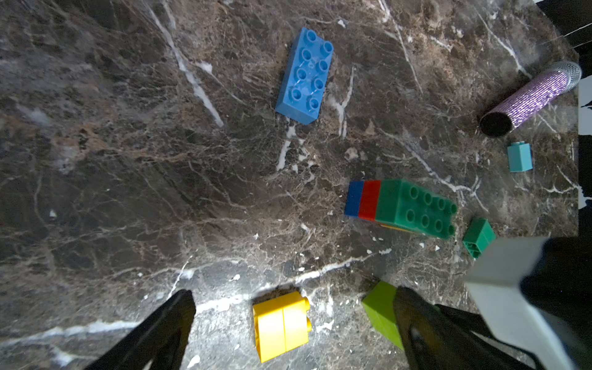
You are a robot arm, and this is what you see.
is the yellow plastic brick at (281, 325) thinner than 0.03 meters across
No

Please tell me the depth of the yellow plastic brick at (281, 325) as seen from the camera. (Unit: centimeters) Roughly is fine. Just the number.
15

